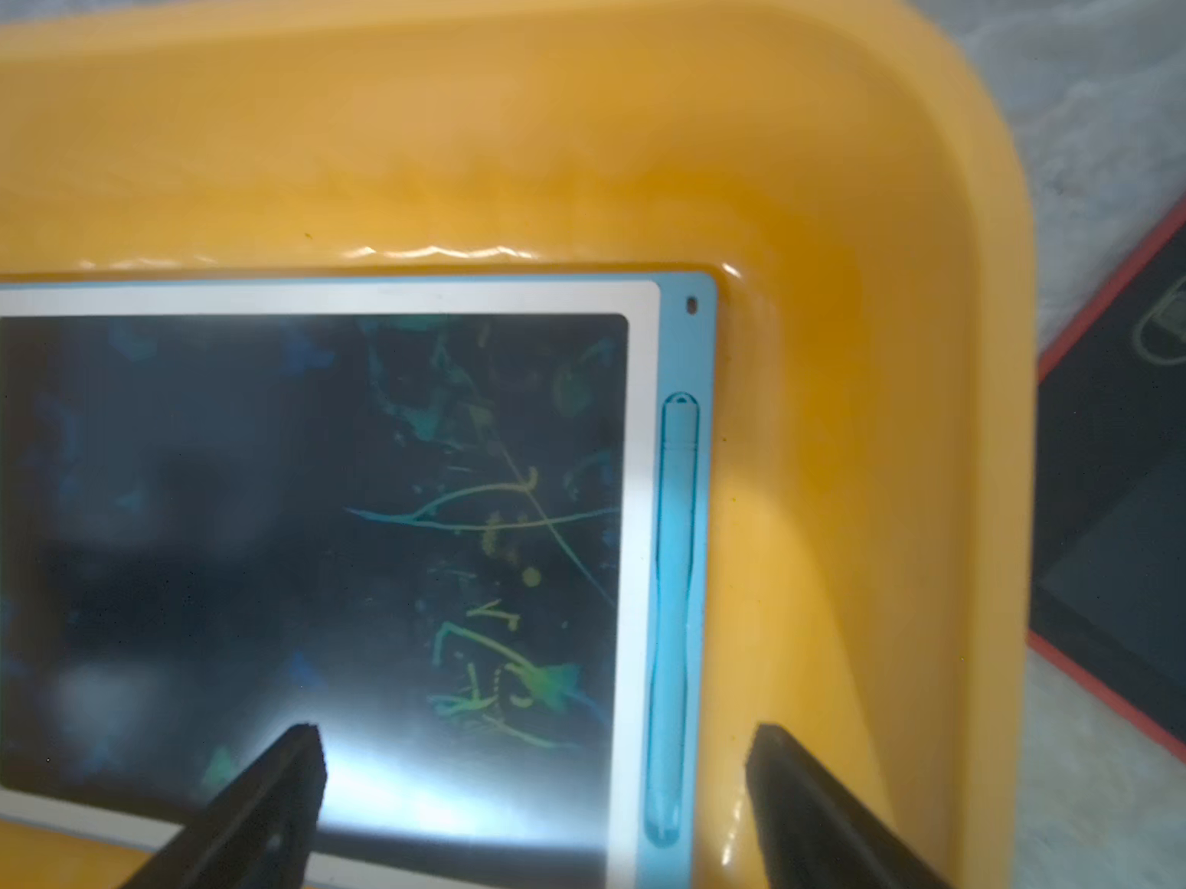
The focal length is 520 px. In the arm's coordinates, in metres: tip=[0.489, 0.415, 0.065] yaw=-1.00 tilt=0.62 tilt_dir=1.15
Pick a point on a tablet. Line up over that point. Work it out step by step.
Tablet: pixel (346, 505)
Going straight down, the gripper lands at: (602, 682)
Error right in the picture ≈ -0.070 m
Error up in the picture ≈ 0.039 m
Picture right, in the arm's axes = (cos(yaw), sin(yaw)) = (cos(-1.00), sin(-1.00)) = (0.540, -0.841)
Picture up, in the arm's axes = (-sin(yaw), cos(yaw)) = (0.841, 0.540)
Move = error right × picture right + error up × picture up = -0.070 × (0.540, -0.841) + 0.039 × (0.841, 0.540) = (-0.005, 0.080) m
Goal = tip + move = (0.489, 0.415) + (-0.005, 0.080) = (0.484, 0.495) m
Distance to move = √((-0.005)² + 0.080²) = 0.080 m
Lined up already (within 0.02 m)? 0.080 ≥ 0.02, so no
